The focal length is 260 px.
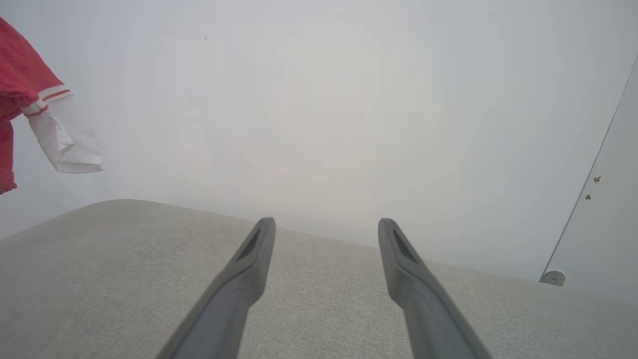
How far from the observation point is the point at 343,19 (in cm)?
45.5

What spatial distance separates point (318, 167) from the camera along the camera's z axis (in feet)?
1.863

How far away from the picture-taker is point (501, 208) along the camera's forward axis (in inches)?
18.91

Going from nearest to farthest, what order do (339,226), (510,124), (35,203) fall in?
(510,124), (339,226), (35,203)

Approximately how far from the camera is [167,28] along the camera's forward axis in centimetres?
56.6

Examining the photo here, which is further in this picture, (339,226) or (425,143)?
(339,226)

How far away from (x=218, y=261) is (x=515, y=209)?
1.696 ft

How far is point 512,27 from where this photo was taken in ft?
1.266

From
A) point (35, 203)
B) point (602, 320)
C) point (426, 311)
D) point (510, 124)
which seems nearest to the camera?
point (426, 311)

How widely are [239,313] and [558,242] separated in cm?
62.2

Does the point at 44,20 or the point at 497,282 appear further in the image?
the point at 44,20

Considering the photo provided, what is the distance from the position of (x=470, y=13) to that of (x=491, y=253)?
438 mm

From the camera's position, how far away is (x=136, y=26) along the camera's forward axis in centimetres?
59.0

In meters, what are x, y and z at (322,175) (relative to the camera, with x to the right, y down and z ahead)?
(0.008, -0.009, 0.571)

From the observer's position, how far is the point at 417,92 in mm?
459

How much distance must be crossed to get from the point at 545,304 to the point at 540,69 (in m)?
0.344

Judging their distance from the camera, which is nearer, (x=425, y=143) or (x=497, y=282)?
(x=497, y=282)

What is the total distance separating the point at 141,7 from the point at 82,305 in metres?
0.607

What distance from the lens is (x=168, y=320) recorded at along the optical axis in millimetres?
271

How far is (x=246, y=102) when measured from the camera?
56.8 cm

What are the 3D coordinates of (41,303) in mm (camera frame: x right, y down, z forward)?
(-320, 142, 288)

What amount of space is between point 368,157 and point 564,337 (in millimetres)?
377

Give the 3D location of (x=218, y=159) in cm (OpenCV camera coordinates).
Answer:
(-24.6, -4.9, 64.5)
